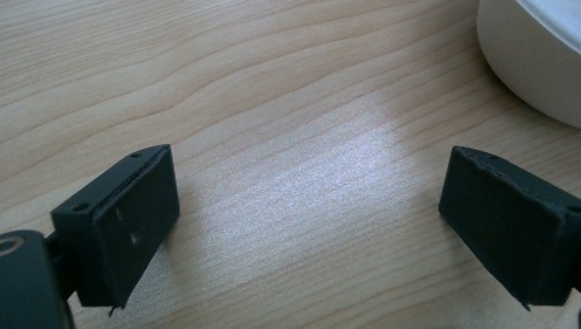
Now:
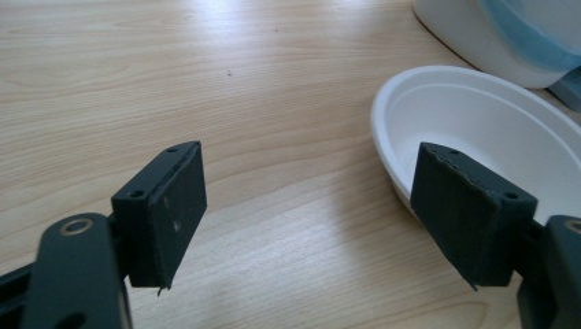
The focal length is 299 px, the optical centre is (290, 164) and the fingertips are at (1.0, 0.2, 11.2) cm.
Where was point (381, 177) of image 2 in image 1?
[472, 50]
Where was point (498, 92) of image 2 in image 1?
out of view
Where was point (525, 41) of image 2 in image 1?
out of view
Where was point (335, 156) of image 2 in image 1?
[391, 31]
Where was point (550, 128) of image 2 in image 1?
out of view
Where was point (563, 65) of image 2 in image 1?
out of view
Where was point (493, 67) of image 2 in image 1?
out of view
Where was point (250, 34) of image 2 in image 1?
out of view
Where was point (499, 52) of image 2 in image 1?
out of view
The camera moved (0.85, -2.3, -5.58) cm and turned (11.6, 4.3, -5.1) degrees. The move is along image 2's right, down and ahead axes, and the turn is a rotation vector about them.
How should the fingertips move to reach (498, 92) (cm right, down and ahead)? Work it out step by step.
Match in image 1: out of view, so can't triangulate
Depth by eye ≈ 19.7 cm
Right of the camera = (x - centre x) * depth / focal length = (498 - 290) * 19.7 / 299 = 13.7 cm
Down from the camera = (y - centre y) * depth / focal length = (92 - 164) * 19.7 / 299 = -4.7 cm
From the fingertips = (right, down, depth) - fingertips = (13.7, -4.7, 19.7) - (1.0, 0.2, 11.2) = (12.7, -4.9, 8.5) cm
Between the fingers? no
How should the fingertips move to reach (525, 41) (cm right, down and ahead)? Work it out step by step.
Match in image 1: out of view, so can't triangulate
Depth by eye ≈ 23.5 cm
Right of the camera ≈ 18.7 cm
Down from the camera ≈ -9.8 cm
From the fingertips = (right, down, depth) - fingertips = (18.7, -9.8, 23.5) - (1.0, 0.2, 11.2) = (17.7, -10.0, 12.3) cm
Between the fingers? no
